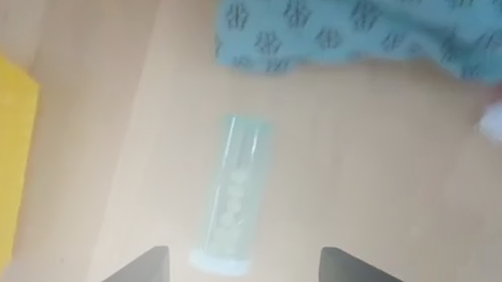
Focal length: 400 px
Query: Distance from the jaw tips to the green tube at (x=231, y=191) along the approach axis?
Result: roughly 2.4 inches
